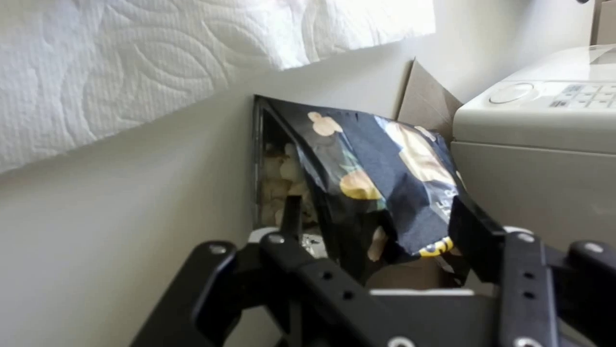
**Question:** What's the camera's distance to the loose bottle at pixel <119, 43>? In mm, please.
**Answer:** This photo doesn't show any loose bottle.

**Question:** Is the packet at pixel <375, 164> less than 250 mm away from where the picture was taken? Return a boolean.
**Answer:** True

